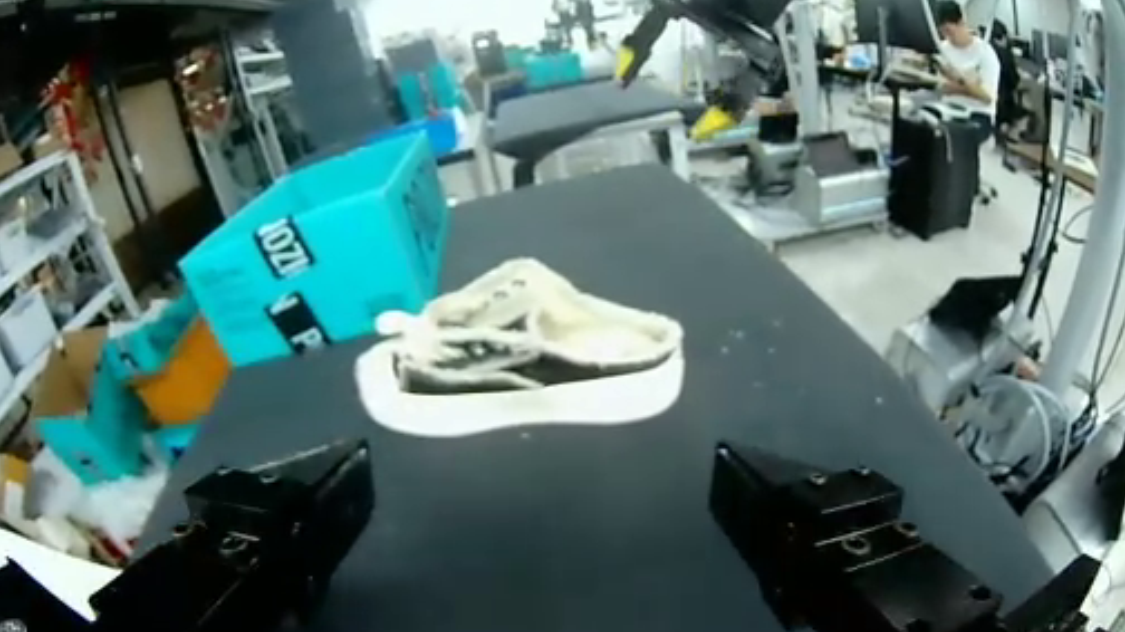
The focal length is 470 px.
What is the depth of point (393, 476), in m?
0.33
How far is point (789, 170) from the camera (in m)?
2.16
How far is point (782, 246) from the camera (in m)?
1.90
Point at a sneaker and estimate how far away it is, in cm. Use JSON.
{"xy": [518, 349], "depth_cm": 30.7}
